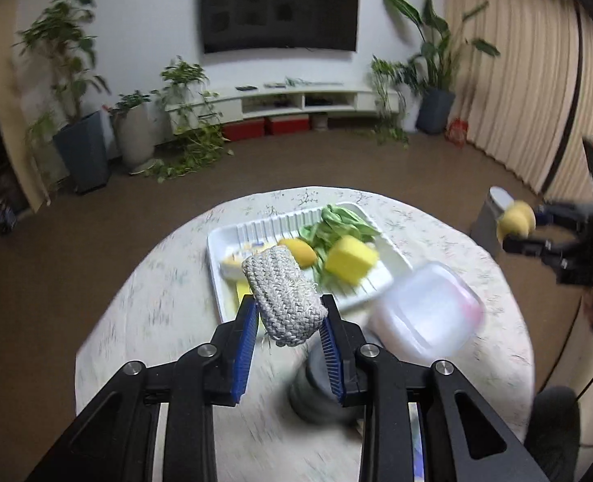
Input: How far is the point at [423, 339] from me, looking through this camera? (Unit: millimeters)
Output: Approx. 176 mm
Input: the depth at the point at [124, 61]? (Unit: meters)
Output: Approx. 1.142 m
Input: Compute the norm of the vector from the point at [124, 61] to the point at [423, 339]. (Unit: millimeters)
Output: Approx. 2156 mm
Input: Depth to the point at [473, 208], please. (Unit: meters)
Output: Approx. 1.386 m
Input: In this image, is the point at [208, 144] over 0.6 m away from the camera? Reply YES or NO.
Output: YES
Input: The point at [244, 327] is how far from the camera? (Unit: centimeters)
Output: Approx. 9.4 cm
